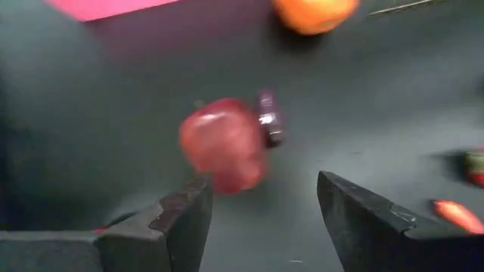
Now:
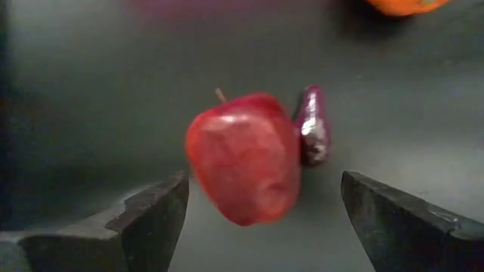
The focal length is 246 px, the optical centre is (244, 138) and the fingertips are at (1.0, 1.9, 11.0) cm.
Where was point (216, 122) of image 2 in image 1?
[203, 119]
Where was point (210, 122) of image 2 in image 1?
[199, 120]
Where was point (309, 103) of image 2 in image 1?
[265, 102]
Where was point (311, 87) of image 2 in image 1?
[263, 90]
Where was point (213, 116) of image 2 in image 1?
[200, 116]
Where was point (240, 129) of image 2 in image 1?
[221, 121]
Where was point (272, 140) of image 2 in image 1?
[244, 126]
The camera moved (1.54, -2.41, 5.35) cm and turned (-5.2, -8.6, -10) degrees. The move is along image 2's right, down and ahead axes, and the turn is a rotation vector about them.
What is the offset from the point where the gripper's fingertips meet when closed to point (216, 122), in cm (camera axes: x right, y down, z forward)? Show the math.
In image 1: (203, 119)
Lens distortion: small
Without the rotation = (203, 119) rotated by (5.2, 8.6, 10) degrees = (246, 93)
Disparity in x = 246 - 216 = 30 px
Pixels from centre = 246 - 244 = 2 px
Depth = (focal length × move right - pixels from centre × move ahead) / disparity = (246 × 1.54 - 2 × 5.35) / 30 = (378.84 - 10.7) / 30 = 368.14 / 30 = 12.3 cm
Right of the camera = (x - centre x) × depth / focal length = (216 - 244) × 12.3 / 246 = -1.4 cm
Down from the camera = (y - centre y) × depth / focal length = (122 - 138) × 12.3 / 246 = -0.8 cm
Offset = (right, down, depth) - fingertips = (-1.4, -0.8, 12.3) - (1.0, 1.9, 11.0) = (-2.4, -2.7, 1.3) cm
If I closed now, would that point be between the fingertips? no
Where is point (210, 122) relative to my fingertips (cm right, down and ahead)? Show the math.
In image 1: (199, 120)
Lens distortion: small
Without the rotation = (199, 120) rotated by (5.2, 8.6, 10) degrees = (242, 94)
Disparity in x = 242 - 210 = 32 px
Pixels from centre = 242 - 244 = -2 px
Depth = (focal length × move right - pixels from centre × move ahead) / disparity = (246 × 1.54 - (-2) × 5.35) / 32 = (378.84 - (-10.7)) / 32 = 389.54 / 32 = 12.2 cm
Right of the camera = (x - centre x) × depth / focal length = (210 - 244) × 12.2 / 246 = -1.7 cm
Down from the camera = (y - centre y) × depth / focal length = (122 - 138) × 12.2 / 246 = -0.8 cm
Offset = (right, down, depth) - fingertips = (-1.7, -0.8, 12.2) - (1.0, 1.9, 11.0) = (-2.7, -2.7, 1.2) cm
If I closed now, would that point be between the fingertips? no
